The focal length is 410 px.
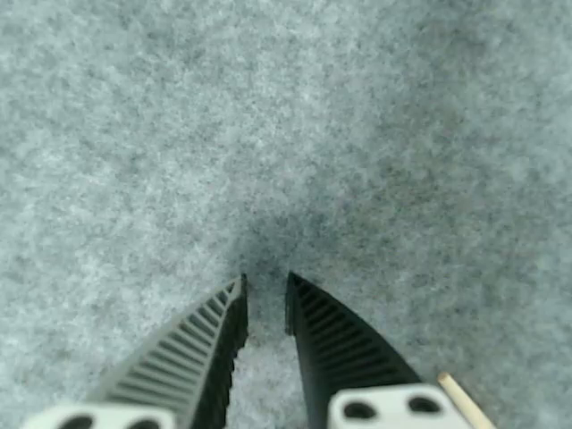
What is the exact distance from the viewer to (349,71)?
0.362 ft

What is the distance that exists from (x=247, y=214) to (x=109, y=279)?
4.3 cm

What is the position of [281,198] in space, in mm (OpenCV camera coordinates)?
(2, -3, 115)

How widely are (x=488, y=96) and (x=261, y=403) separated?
4.42 inches

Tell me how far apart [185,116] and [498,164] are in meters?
0.090

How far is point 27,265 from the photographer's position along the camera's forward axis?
0.365 ft

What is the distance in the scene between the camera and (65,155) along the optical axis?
4.20 inches

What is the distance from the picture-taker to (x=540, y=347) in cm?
13.1

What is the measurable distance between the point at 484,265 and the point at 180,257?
0.091 m

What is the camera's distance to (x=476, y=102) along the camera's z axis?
0.378 ft

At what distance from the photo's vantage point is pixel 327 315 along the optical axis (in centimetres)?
10.1

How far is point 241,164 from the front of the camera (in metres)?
0.112

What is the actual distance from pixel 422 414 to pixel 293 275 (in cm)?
5.4

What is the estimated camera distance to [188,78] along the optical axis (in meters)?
0.107

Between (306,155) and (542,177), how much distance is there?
0.072m

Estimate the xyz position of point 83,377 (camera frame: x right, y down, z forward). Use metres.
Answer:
(-0.056, 0.049, 0.119)

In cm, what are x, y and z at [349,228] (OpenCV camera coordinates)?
(2.1, 0.6, 11.8)

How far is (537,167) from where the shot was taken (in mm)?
121
